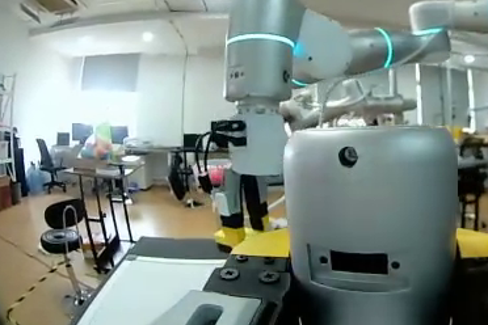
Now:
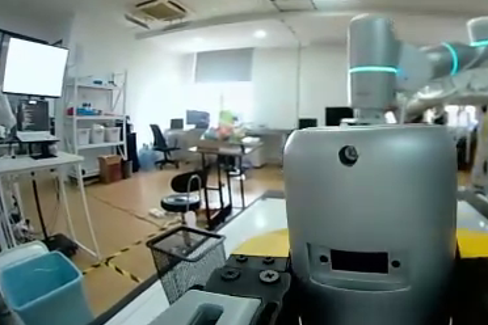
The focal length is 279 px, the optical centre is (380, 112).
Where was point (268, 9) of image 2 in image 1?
[158, 8]
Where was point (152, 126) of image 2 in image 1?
[39, 141]
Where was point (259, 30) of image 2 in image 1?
[147, 33]
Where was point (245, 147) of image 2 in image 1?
[124, 168]
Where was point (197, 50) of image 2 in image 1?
[85, 53]
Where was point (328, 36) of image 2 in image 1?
[216, 42]
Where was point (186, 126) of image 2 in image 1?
[72, 142]
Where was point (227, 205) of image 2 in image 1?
[113, 238]
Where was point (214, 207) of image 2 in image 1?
[99, 242]
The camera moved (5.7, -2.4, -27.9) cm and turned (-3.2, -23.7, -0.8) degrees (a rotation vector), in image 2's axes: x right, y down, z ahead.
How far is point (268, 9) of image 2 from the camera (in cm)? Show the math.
Same point in image 1: (158, 8)
Lens distortion: too large to triangulate
Estimated depth ≈ 382.1 cm
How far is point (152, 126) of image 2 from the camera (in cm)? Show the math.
Same point in image 1: (39, 141)
Lens distortion: too large to triangulate
Estimated depth ≈ 385.0 cm
